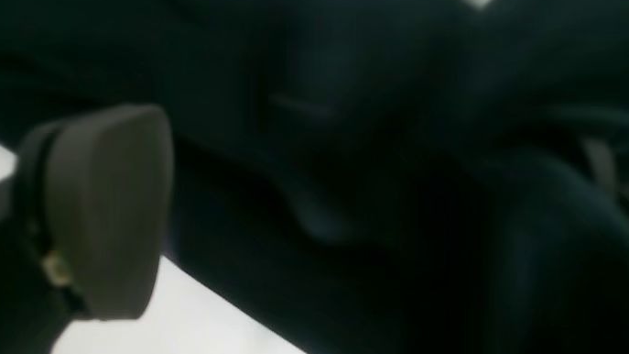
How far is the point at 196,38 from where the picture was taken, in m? approximately 0.168 m
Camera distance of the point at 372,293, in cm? approximately 18.0 cm
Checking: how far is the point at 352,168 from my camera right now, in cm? approximately 19.0 cm
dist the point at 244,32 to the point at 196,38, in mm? approximately 17 mm
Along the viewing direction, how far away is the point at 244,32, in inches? approximately 6.5 in
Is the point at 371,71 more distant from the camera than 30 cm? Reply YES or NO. NO
